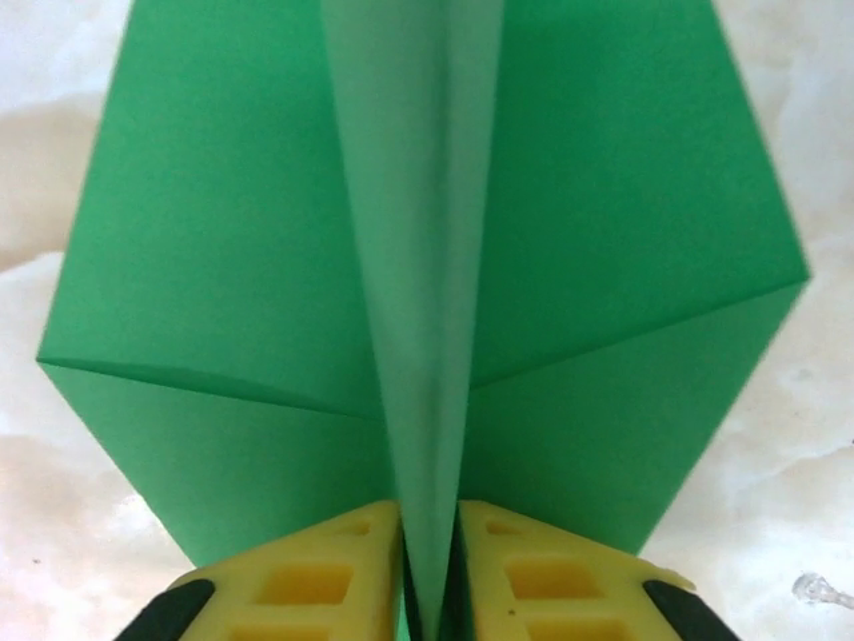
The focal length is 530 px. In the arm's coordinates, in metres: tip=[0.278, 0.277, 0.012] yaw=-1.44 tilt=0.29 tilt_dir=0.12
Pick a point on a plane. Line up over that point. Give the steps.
Plane: pixel (427, 267)
Where the gripper would land: (431, 524)
Error right in the image ≈ 0.000 m
Error up in the image ≈ 0.045 m
Image right, in the arm's axes = (cos(yaw), sin(yaw)) = (cos(-1.44), sin(-1.44)) = (0.130, -0.991)
Image up, in the arm's axes = (-sin(yaw), cos(yaw)) = (0.991, 0.130)
Move = error right * image right + error up * image up = 0.000 * (0.130, -0.991) + 0.045 * (0.991, 0.130) = (0.045, 0.006) m
Target = tip + move = (0.278, 0.277) + (0.045, 0.006) = (0.323, 0.283) m
Distance to move = sqrt(0.045^2 + 0.006^2) = 0.045 m
Lined up already (within 0.02 m)? 0.045 >= 0.02, so no
